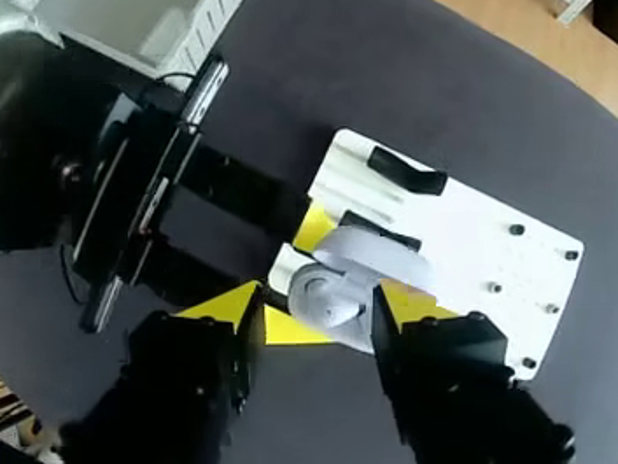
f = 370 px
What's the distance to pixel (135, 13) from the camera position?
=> Roughly 339 mm from the viewpoint.
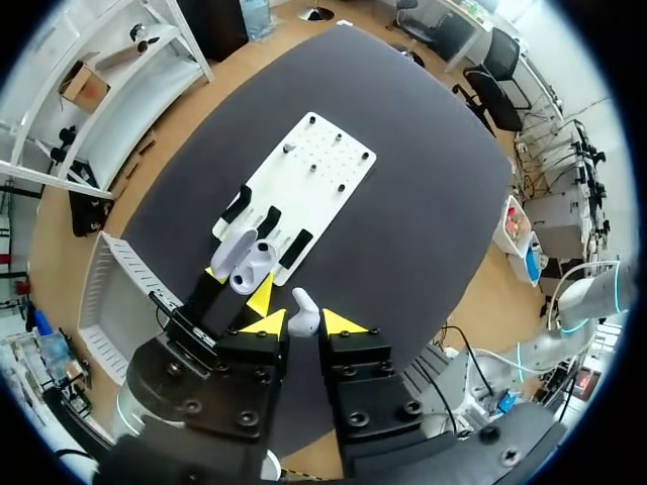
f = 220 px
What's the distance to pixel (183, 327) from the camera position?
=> Roughly 153 mm from the viewpoint.
